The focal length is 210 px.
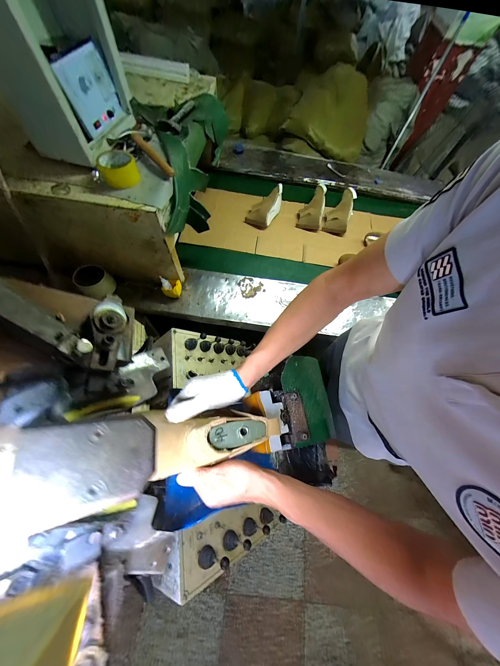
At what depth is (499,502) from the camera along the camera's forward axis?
17.7 centimetres

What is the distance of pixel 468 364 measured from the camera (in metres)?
0.191

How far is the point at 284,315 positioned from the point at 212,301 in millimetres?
524

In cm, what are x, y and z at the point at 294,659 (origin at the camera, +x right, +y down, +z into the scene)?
(20.3, 148.6, 96.2)

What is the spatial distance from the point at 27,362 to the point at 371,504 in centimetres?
161.8

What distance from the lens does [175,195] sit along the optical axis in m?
0.660

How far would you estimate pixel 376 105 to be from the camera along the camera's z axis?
57.38 inches

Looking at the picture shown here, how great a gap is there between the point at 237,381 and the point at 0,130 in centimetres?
95.5

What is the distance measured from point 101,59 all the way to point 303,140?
1.709 meters

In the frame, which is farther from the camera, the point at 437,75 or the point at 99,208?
the point at 437,75

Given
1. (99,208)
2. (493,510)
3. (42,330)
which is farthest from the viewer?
(99,208)

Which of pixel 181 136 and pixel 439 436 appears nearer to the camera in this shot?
pixel 439 436

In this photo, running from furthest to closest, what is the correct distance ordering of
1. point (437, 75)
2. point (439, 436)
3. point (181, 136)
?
point (437, 75) > point (181, 136) > point (439, 436)

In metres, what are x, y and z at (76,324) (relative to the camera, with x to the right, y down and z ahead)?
(-0.252, -0.012, 0.308)

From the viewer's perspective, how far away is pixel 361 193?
1.183 m

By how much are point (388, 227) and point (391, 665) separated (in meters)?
2.204

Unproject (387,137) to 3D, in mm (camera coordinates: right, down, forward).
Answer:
(1062, -1513, 1634)

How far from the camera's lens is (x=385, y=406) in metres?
0.305

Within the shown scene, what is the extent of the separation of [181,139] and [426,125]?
2121 millimetres

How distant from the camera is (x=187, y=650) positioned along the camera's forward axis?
93.3cm

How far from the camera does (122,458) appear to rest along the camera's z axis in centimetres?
12.7

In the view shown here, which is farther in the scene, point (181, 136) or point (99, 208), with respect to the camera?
point (181, 136)

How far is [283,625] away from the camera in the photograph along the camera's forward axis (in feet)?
3.292
